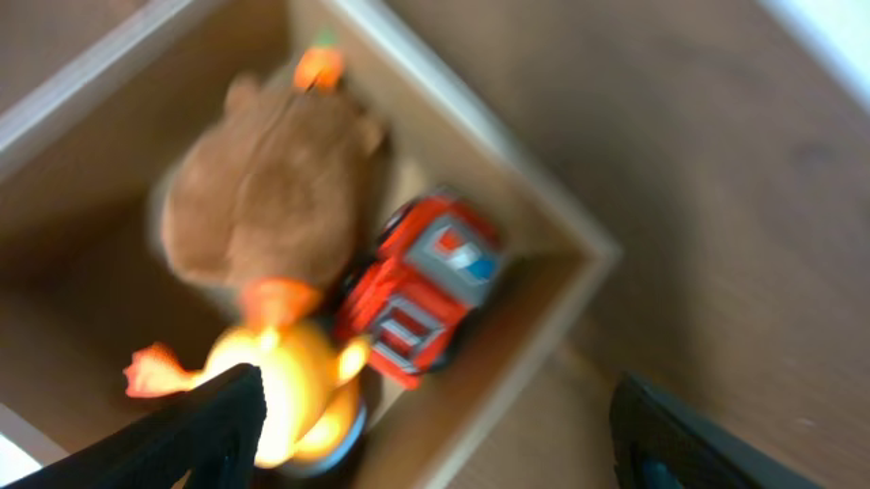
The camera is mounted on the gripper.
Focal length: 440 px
Is the brown plush toy positioned to the left or right of the gripper in this frame?
My answer: left.
How far to go forward till I'm level with the red toy truck?
112 millimeters ahead.
How far to go forward till I'm level with the brown plush toy?
The brown plush toy is 92 millimeters ahead.
is it lined up with the red toy truck within 20 millimeters or not
No.
vertical offset of the brown plush toy from the tool axis in the gripper's own frame?
Go 16 millimeters up.
